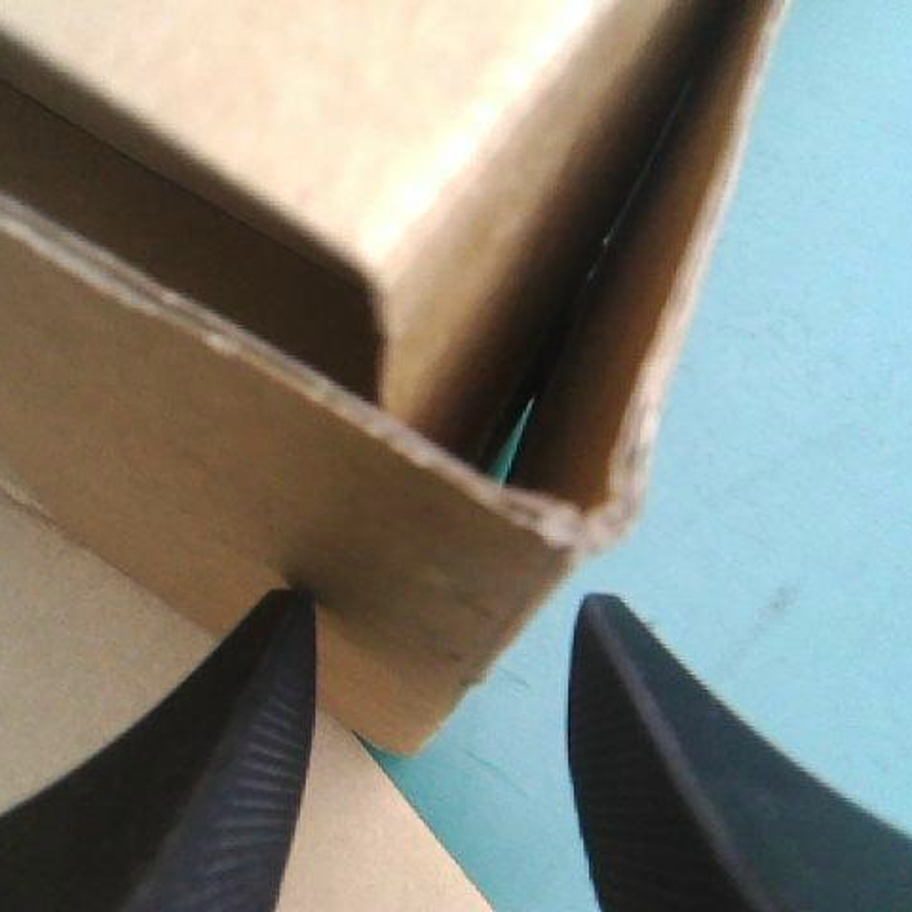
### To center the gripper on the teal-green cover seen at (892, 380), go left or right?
Right.

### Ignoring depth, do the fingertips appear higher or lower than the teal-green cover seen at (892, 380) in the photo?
Lower.

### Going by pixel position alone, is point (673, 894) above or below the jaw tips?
Below.

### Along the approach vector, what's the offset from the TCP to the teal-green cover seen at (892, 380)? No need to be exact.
17 centimetres.

